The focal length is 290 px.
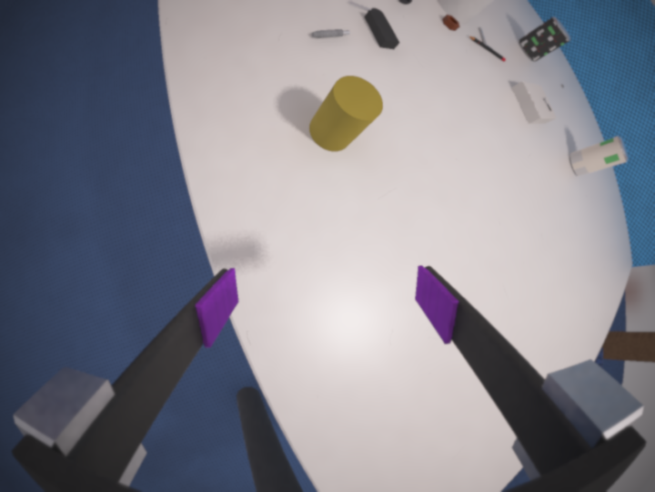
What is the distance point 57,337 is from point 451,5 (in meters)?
1.446

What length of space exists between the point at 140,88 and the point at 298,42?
1.083 m

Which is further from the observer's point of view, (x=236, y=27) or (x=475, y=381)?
(x=475, y=381)

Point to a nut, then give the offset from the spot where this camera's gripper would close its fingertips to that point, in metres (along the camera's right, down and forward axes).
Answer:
[450, 22], offset (0.194, -0.368, 0.206)

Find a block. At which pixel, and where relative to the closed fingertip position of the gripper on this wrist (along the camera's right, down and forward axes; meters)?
(381, 29), offset (0.063, -0.267, 0.142)

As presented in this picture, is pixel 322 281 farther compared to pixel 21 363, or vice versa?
pixel 21 363

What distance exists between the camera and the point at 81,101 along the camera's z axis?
79.1cm

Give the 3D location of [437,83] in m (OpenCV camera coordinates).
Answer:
(0.136, -0.202, 0.303)

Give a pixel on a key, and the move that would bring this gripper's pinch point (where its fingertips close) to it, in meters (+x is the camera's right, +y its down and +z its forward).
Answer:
(363, 7), offset (0.046, -0.319, 0.154)

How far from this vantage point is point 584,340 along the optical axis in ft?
1.313

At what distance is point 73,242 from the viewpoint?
29.91 inches

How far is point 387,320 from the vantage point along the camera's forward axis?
23.8 centimetres

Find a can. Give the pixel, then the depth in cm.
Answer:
(599, 156), 37.3 cm

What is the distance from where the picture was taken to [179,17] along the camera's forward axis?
0.652 feet

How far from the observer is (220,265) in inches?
7.70

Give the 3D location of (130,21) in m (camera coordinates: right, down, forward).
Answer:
(-0.967, -1.101, 0.877)

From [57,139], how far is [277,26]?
3.848ft

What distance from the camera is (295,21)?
9.57 inches

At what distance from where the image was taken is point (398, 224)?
0.252 metres

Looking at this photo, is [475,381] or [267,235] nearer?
[267,235]

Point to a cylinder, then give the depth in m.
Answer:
(345, 113), 0.183 m

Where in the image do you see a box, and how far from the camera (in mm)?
(533, 103), 358 mm

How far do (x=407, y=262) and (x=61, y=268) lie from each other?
3.742 feet
